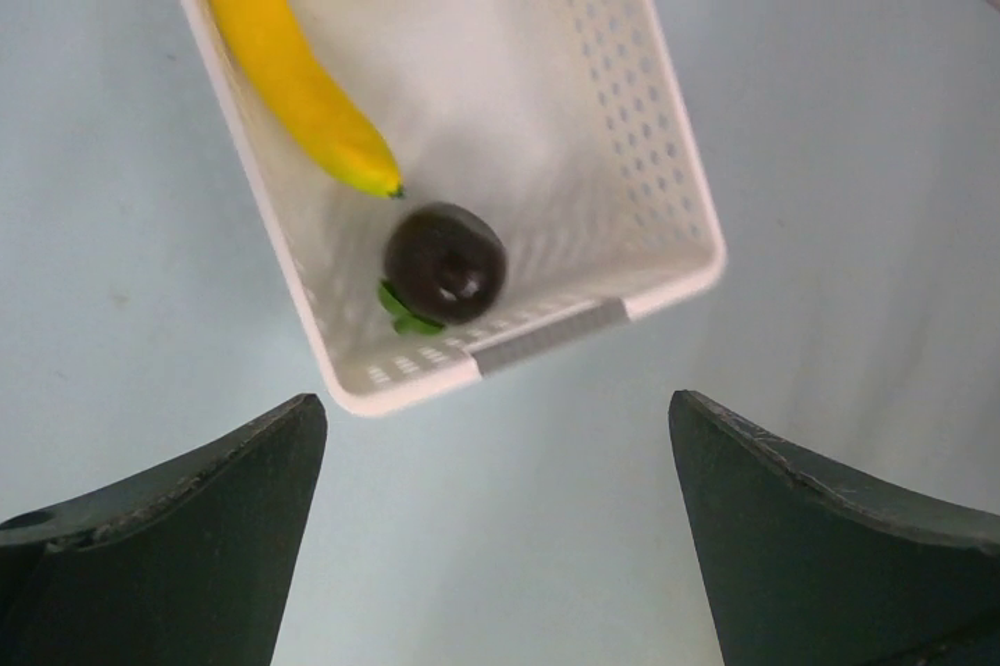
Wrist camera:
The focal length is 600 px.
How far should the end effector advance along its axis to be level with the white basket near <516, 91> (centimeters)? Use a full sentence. The along-axis distance from the fingertips to the white basket near <516, 91> works out to 26.3 cm.
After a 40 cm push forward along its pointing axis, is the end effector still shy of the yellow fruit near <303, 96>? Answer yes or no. No
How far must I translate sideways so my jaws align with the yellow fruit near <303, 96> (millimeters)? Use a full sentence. The left/right displacement of the yellow fruit near <303, 96> relative to the tool tip is 95 mm left.
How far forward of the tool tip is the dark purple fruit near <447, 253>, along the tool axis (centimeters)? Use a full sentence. The dark purple fruit near <447, 253> lies ahead of the gripper tips, along the gripper axis, by 13.6 cm.
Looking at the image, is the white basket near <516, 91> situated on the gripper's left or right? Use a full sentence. With respect to the fingers, the white basket near <516, 91> is located on the right.
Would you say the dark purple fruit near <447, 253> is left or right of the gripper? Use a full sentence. Aligning the TCP with the dark purple fruit near <447, 253> requires a shift to the left.
